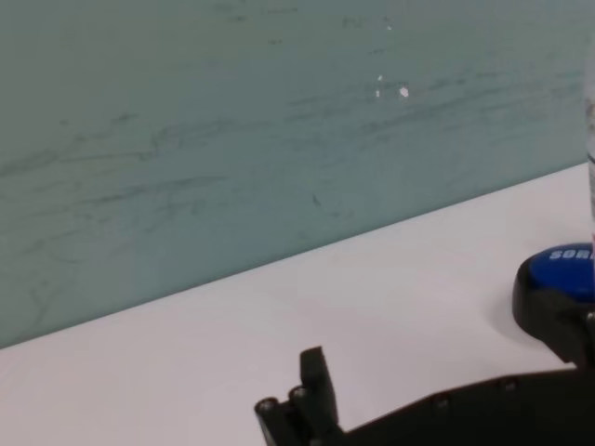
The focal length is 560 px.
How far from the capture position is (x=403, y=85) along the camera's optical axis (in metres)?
0.520

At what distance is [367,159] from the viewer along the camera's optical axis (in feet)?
1.744

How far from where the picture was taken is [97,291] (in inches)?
19.42

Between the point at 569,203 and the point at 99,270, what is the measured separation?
1.392 ft

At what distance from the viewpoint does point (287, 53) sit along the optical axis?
0.480m

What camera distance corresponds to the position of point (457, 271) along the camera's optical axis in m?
0.438

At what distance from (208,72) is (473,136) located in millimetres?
267

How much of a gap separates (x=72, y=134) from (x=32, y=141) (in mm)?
30

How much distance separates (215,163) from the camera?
19.27 inches

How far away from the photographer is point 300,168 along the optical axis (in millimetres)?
514

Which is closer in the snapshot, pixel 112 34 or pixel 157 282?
pixel 112 34

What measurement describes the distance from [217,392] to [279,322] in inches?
3.23

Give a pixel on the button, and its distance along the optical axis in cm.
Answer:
[558, 280], 32.4 cm

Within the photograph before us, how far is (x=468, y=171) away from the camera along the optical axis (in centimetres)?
56.9

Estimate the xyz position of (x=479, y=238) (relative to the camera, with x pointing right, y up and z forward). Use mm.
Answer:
(151, -4, 486)

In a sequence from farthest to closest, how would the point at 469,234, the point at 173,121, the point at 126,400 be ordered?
1. the point at 469,234
2. the point at 173,121
3. the point at 126,400

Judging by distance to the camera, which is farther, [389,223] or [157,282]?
[389,223]

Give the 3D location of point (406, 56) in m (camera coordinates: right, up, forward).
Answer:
(0.093, 0.162, 0.512)
